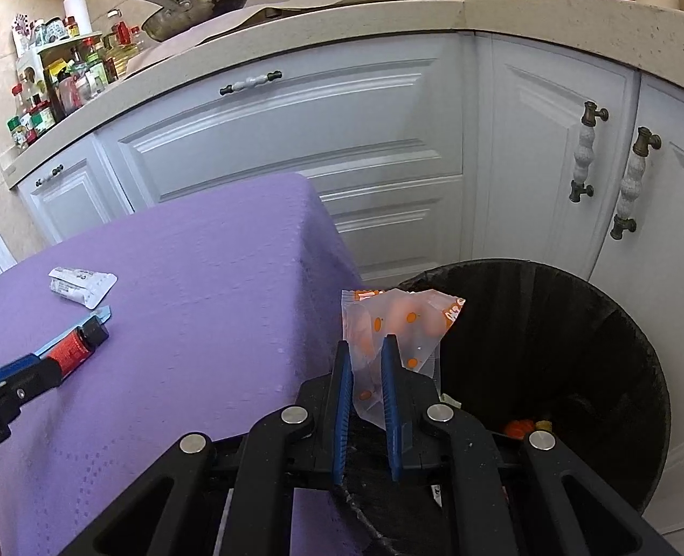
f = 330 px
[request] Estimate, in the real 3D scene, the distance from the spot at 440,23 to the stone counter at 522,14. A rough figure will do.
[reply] Around 8 inches
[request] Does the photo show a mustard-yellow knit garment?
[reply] Nope
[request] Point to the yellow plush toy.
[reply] I can't find the yellow plush toy in this picture.
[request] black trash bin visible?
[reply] Yep
